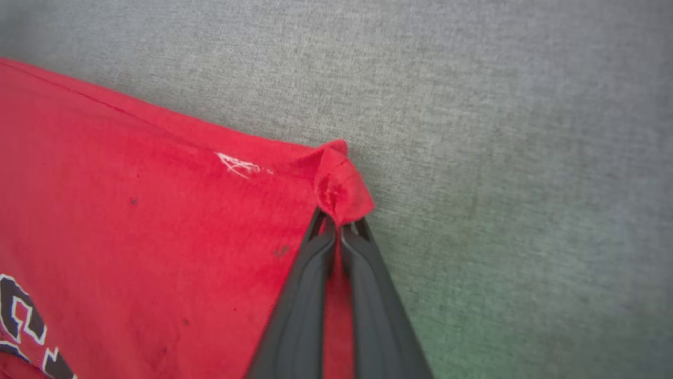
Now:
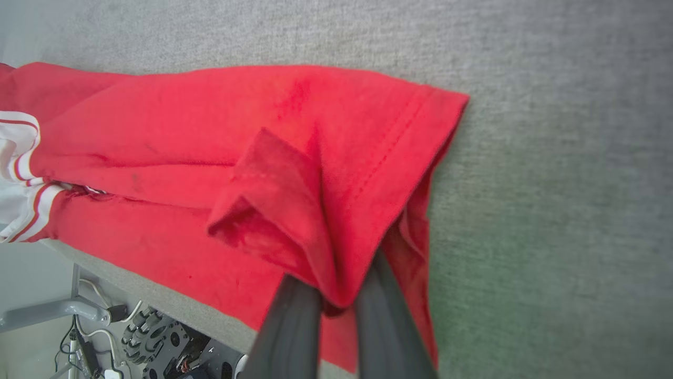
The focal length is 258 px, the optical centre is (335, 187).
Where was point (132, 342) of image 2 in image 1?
out of view
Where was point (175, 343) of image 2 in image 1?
out of view
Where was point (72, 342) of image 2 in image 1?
out of view
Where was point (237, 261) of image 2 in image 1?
out of view
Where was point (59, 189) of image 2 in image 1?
out of view
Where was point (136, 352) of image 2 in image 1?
out of view
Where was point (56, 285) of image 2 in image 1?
out of view
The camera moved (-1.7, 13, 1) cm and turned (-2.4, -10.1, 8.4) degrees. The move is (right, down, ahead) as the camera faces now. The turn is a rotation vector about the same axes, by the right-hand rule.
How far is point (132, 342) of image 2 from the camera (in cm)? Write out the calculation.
In image 1: out of view, so can't triangulate
Depth by eye ~ 45.0 cm
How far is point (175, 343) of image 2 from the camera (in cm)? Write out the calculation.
In image 1: out of view, so can't triangulate
Depth by eye ~ 43.5 cm
